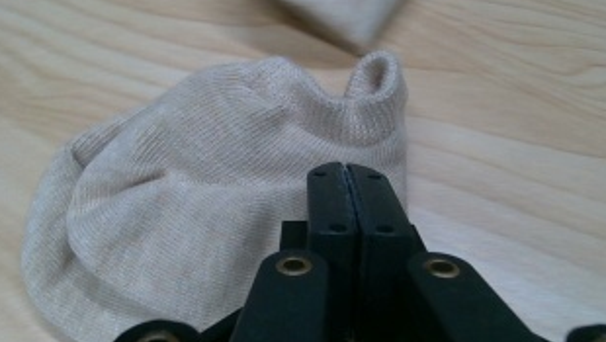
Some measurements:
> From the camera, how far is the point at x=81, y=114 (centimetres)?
13.2
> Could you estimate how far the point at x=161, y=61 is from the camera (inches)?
5.6
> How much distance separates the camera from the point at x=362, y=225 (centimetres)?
7.5
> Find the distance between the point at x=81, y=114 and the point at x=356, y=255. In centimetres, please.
10.1
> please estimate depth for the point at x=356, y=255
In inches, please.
3.0
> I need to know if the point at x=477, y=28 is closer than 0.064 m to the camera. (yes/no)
no
